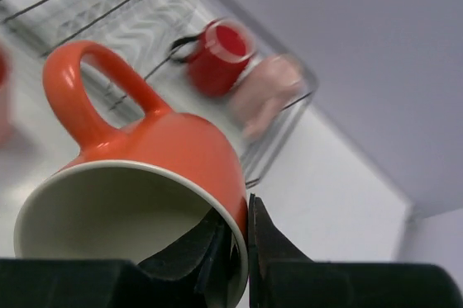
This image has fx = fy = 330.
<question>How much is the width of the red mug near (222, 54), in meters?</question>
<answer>approx. 0.084 m</answer>
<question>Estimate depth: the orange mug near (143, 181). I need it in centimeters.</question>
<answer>approx. 16.3 cm</answer>
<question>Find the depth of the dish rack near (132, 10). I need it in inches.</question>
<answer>approx. 21.2 in</answer>
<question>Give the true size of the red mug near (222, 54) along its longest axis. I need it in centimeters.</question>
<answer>approx. 11.7 cm</answer>
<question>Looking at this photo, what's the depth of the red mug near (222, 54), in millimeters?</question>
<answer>approx. 460 mm</answer>
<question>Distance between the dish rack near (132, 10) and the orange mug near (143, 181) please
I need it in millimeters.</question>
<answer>approx. 482 mm</answer>
